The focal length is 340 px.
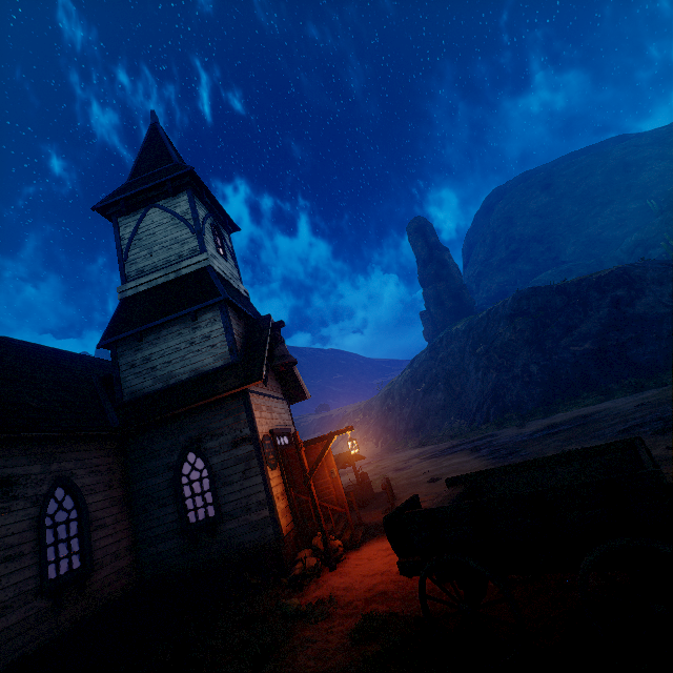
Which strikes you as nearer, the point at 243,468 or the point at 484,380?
the point at 243,468

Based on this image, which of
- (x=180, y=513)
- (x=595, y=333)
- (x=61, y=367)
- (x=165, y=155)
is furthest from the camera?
(x=595, y=333)

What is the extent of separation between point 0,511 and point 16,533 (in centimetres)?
55

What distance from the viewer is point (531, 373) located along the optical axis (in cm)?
3045

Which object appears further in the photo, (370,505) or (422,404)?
(422,404)

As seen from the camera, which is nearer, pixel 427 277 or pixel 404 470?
pixel 404 470

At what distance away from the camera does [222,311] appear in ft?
34.5

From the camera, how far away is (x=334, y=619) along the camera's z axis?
5.80 meters

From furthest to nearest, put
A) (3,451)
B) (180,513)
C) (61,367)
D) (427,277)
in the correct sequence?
1. (427,277)
2. (61,367)
3. (180,513)
4. (3,451)

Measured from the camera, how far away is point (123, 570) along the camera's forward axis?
8531 mm

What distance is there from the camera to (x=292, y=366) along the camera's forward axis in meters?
12.2

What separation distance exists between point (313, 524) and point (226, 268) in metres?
9.73

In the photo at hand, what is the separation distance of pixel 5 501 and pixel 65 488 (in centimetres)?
134

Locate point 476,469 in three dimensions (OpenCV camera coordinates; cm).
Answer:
(586, 555, 1404)

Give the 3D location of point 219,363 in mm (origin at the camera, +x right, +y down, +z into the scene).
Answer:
(-3533, 808, 10141)

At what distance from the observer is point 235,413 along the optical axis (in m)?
9.59

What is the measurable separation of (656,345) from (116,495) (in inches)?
1302

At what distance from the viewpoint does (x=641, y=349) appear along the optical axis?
24.9 meters

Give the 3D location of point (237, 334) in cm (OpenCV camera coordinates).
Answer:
(-319, -5, 1080)

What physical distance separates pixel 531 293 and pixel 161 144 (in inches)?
1525

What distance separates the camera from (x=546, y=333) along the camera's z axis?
32.2 metres

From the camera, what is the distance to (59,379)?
11.0m

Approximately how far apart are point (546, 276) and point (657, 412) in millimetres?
69184
